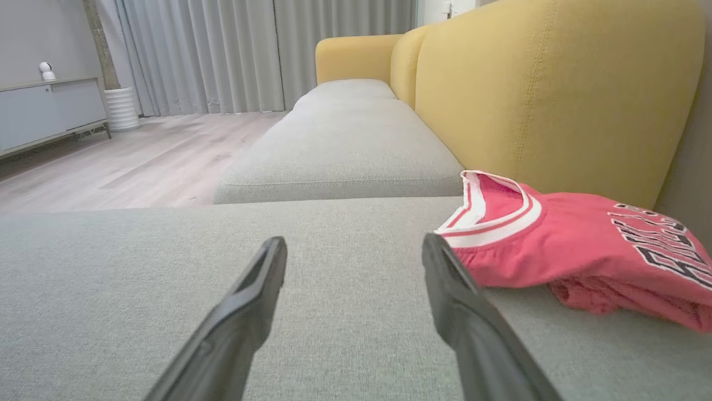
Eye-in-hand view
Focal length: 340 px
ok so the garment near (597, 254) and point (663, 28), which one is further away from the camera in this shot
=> point (663, 28)
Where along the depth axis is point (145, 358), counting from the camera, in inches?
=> roughly 8.9 in
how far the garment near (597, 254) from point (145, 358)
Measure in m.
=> roughly 0.324 m
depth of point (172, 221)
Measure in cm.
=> roughly 43.0 cm
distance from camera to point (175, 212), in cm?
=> roughly 46.2 cm
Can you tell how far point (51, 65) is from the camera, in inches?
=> roughly 97.7 in
